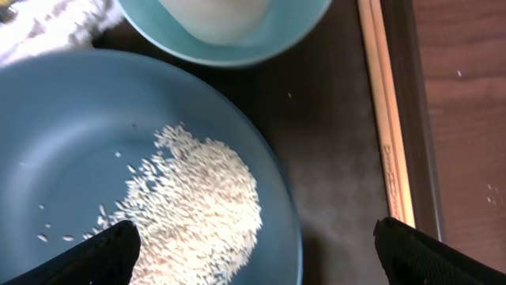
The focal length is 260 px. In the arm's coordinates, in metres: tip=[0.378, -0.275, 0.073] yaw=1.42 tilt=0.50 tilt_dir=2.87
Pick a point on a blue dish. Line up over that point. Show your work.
Blue dish: pixel (88, 101)
Going straight down, the gripper lands at: (246, 201)
Offset right in the picture: about -0.092 m
Offset up in the picture: about 0.058 m
Picture right, in the arm's axes = (cos(yaw), sin(yaw)) = (cos(1.42), sin(1.42)) = (0.150, 0.989)
Picture up, in the arm's axes = (-sin(yaw), cos(yaw)) = (-0.989, 0.150)
Move = offset right * picture right + offset up * picture up = -0.092 * (0.150, 0.989) + 0.058 * (-0.989, 0.150) = (-0.071, -0.082) m
Target = tip + move = (0.378, -0.275) + (-0.071, -0.082) = (0.307, -0.357) m
Length of the move = sqrt((-0.071)^2 + (-0.082)^2) = 0.108 m
Lined up before moving (within 0.02 m)? 0.108 >= 0.02, so no
